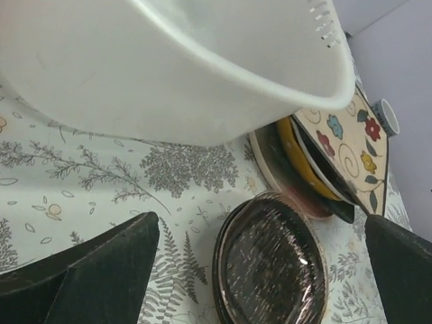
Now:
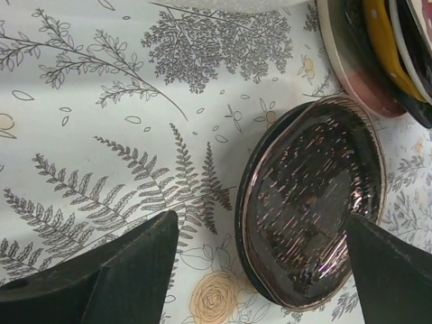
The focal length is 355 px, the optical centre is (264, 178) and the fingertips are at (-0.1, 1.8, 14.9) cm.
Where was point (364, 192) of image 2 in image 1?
[310, 269]
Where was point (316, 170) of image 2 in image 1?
[268, 249]
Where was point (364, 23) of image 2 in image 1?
[285, 152]
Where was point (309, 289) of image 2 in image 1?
out of view
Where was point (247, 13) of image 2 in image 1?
[204, 147]
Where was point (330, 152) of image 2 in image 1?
[277, 236]
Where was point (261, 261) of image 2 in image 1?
[237, 315]
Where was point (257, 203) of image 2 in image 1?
[226, 271]
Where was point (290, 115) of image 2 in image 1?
[243, 205]
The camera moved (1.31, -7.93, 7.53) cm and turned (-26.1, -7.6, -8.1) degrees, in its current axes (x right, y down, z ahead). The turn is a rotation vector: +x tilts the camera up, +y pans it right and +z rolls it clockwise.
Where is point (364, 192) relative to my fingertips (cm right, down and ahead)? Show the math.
Same point in image 1: (310, 269)
Lens distortion: small
Corrected for the turn = (310, 269) rotated by (26.1, 7.6, 8.1) degrees = (357, 114)
Disparity in y = 114 - 192 = -78 px
Pixels from centre = 114 - 178 = -64 px
Depth = (focal length · move down - pixels from centre · move ahead) / disparity = (355 · (-7.93) - (-64) · 7.53) / (-78) = (-2815.15 - (-481.92)) / (-78) = -2333.23 / (-78) = 29.9 cm
Right of the camera = (x - centre x) · depth / focal length = (364 - 264) · 29.9 / 355 = 8.4 cm
Down from the camera = (y - centre y) · depth / focal length = (192 - 178) · 29.9 / 355 = 1.2 cm
From the fingertips = (right, down, depth) - fingertips = (8.4, 1.2, 29.9) - (-0.1, 1.8, 14.9) = (8.5, -0.6, 15.0) cm
Is that point where the fingertips would close? no
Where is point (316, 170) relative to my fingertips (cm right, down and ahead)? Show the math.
Same point in image 1: (268, 249)
Lens distortion: small
Corrected for the turn = (268, 249) rotated by (26.1, 7.6, 8.1) degrees = (318, 88)
Disparity in y = 88 - 170 = -82 px
Pixels from centre = 88 - 178 = -90 px
Depth = (focal length · move down - pixels from centre · move ahead) / disparity = (355 · (-7.93) - (-90) · 7.53) / (-82) = (-2815.15 - (-677.7)) / (-82) = -2137.45 / (-82) = 26.1 cm
Right of the camera = (x - centre x) · depth / focal length = (316 - 264) · 26.1 / 355 = 3.8 cm
Down from the camera = (y - centre y) · depth / focal length = (170 - 178) · 26.1 / 355 = -0.6 cm
From the fingertips = (right, down, depth) - fingertips = (3.8, -0.6, 26.1) - (-0.1, 1.8, 14.9) = (3.9, -2.4, 11.2) cm
Is that point where the fingertips would close? no
